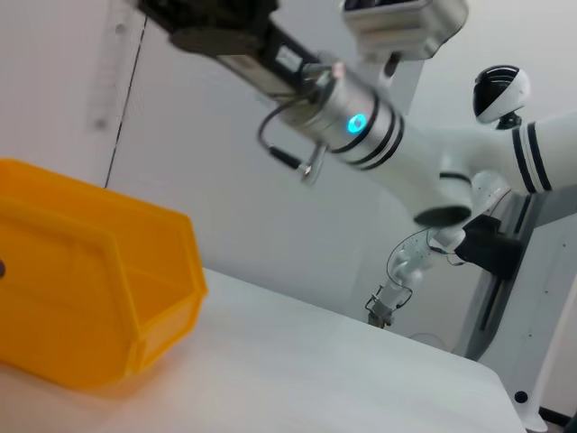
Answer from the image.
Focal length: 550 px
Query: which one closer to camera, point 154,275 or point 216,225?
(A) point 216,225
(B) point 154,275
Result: (B) point 154,275
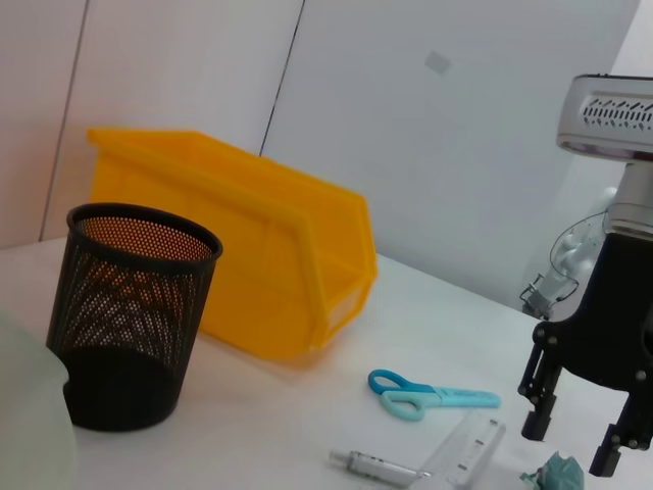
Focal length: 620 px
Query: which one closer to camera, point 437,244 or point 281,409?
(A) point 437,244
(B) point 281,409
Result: (B) point 281,409
